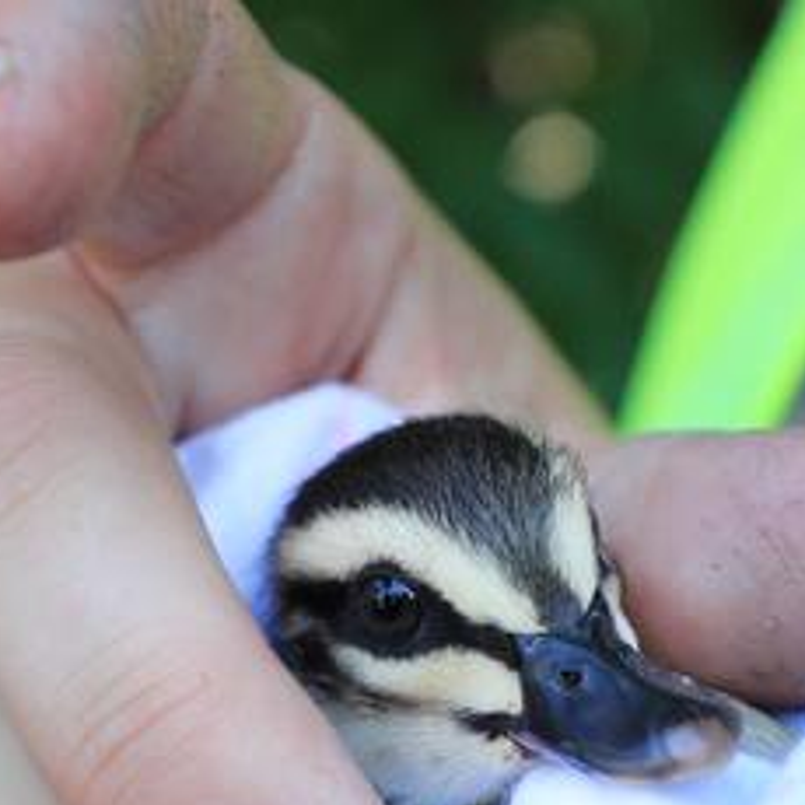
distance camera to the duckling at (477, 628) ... 314 millimetres
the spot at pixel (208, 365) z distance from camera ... 319 millimetres
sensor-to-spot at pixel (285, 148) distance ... 321 millimetres
